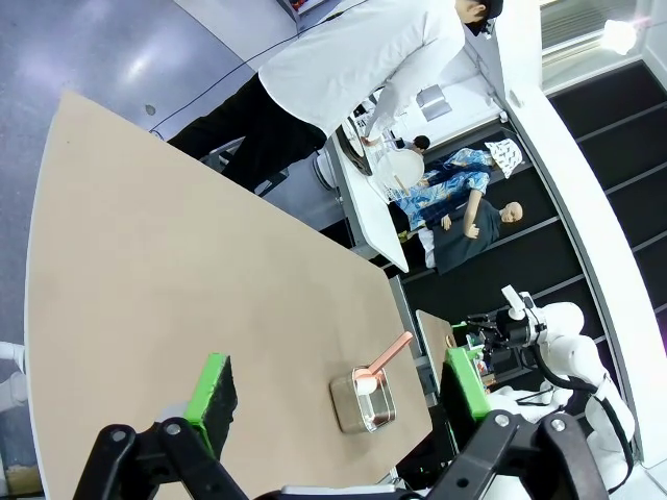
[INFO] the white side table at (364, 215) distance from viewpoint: 1468 millimeters
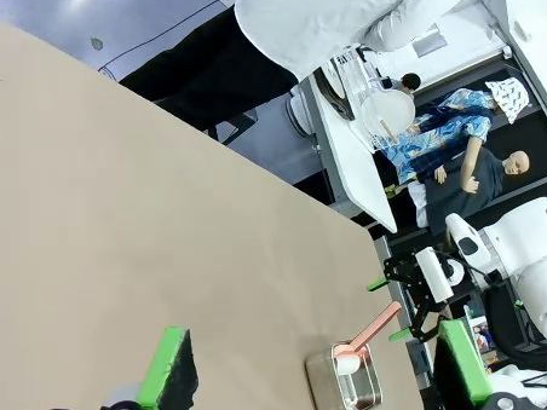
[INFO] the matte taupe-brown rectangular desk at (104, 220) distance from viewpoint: 435 millimeters
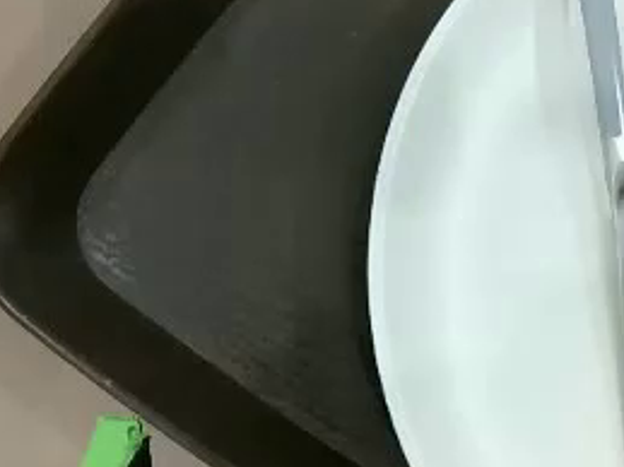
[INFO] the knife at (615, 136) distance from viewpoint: 233 millimeters
